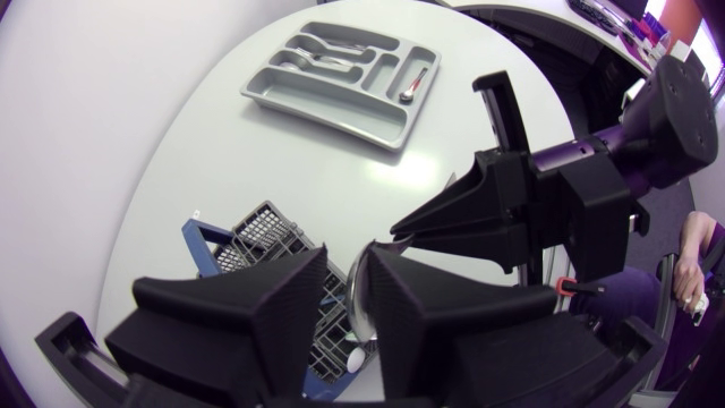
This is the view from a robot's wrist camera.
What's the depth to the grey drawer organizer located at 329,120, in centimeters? approx. 43.4 cm
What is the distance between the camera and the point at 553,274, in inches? approx. 11.5 in
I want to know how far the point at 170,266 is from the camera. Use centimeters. approx. 41.2 cm
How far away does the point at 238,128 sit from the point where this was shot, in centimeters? approx. 51.9 cm
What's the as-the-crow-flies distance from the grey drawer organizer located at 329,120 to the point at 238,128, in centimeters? approx. 22.8 cm
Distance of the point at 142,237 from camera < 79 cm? yep
